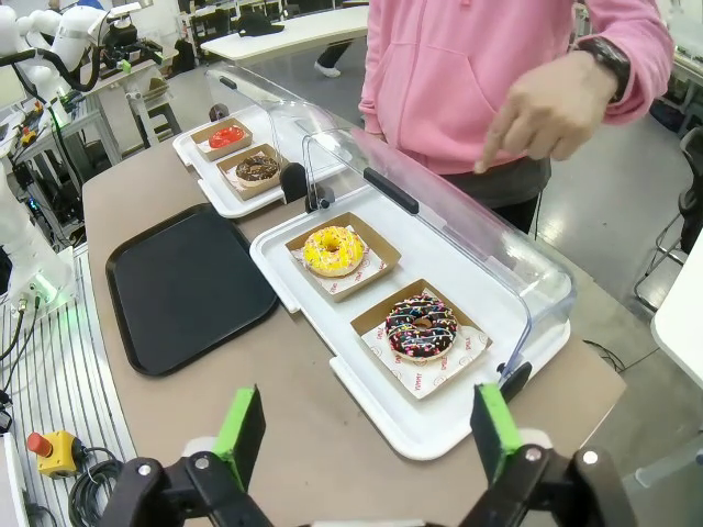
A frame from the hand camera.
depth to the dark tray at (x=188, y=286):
664 mm
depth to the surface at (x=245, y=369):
522 mm
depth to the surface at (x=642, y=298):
1350 mm
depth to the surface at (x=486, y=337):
461 mm
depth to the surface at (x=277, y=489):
403 mm
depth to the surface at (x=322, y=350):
520 mm
